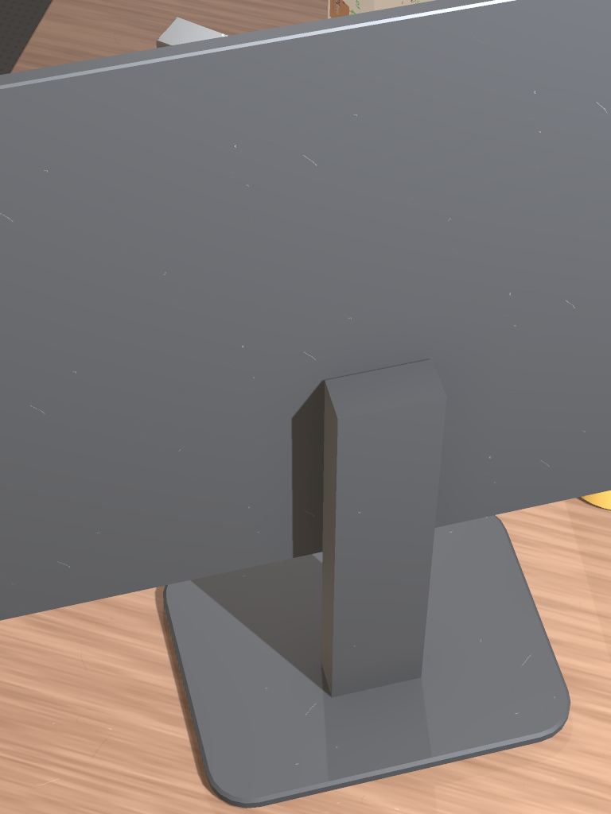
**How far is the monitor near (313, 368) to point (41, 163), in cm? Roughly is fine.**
21 cm

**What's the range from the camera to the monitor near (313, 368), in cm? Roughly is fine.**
98 cm

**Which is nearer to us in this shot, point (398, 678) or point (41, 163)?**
point (41, 163)

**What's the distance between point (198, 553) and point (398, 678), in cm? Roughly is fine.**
18 cm

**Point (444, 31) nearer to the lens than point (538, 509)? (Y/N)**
Y

